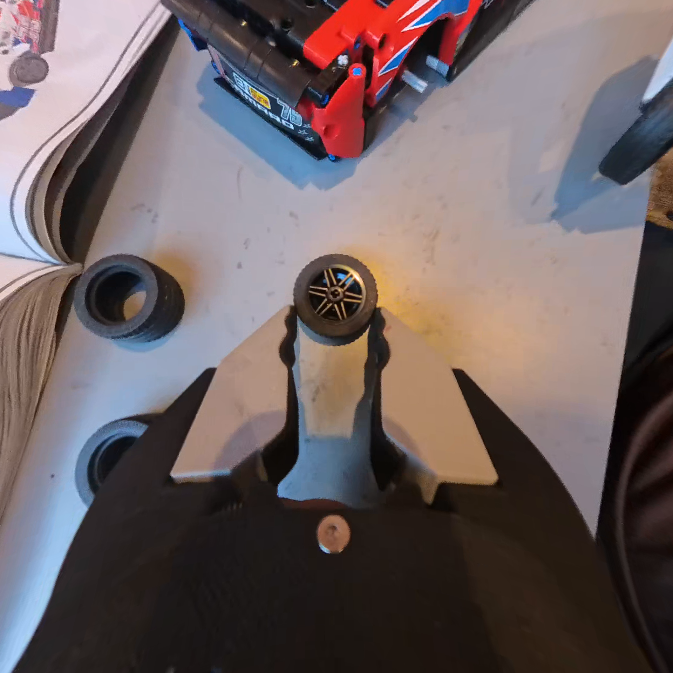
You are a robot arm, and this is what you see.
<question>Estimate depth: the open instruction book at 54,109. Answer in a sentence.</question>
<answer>The depth of the open instruction book at 54,109 is 149 millimeters.</answer>
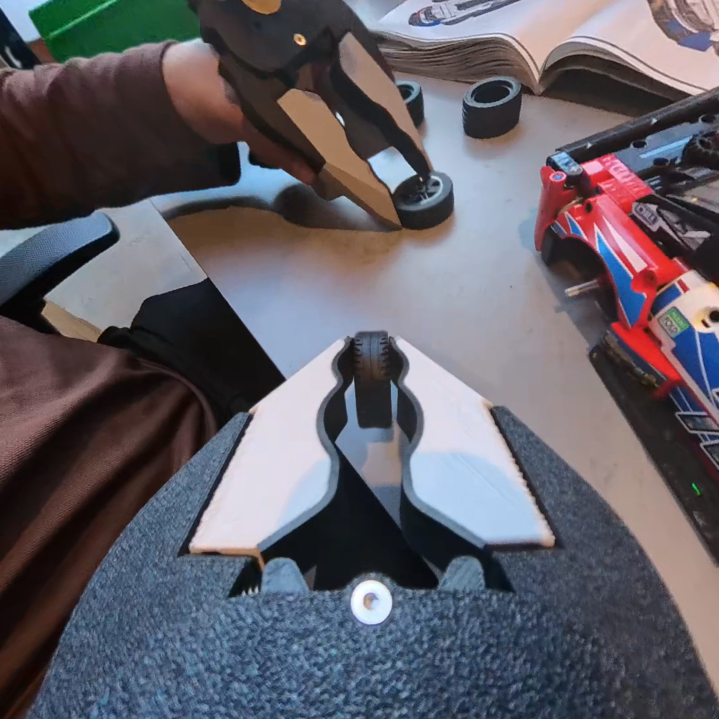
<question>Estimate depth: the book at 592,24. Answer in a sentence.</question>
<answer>The depth of the book at 592,24 is 259 millimeters.</answer>
